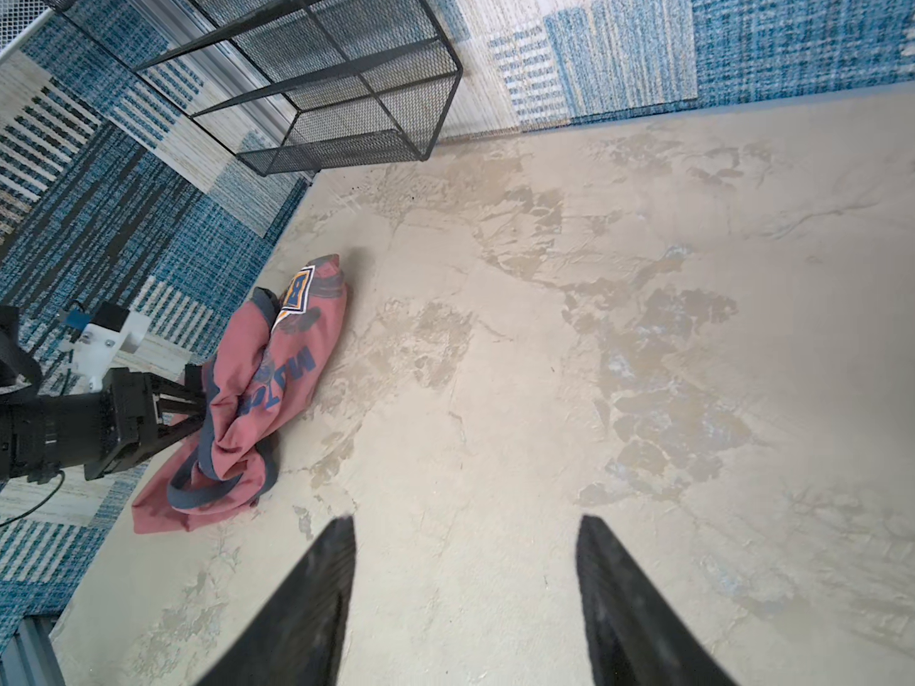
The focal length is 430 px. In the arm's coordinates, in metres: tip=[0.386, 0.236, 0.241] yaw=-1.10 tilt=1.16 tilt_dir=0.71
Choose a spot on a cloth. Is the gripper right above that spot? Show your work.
Cloth: pixel (280, 338)
Going straight down, the gripper lands at: (638, 598)
Error right in the picture ≈ -0.299 m
Error up in the picture ≈ 0.224 m
Picture right, in the arm's axes = (cos(yaw), sin(yaw)) = (cos(-1.10), sin(-1.10)) = (0.454, -0.891)
Picture up, in the arm's axes = (-sin(yaw), cos(yaw)) = (0.891, 0.454)
Move = error right × picture right + error up × picture up = -0.299 × (0.454, -0.891) + 0.224 × (0.891, 0.454) = (0.064, 0.368) m
Goal = tip + move = (0.386, 0.236) + (0.064, 0.368) = (0.450, 0.604) m
Length of the move = √(0.064² + 0.368²) = 0.374 m
Lined up (within 0.02 m)? 0.374 ≥ 0.02, so no
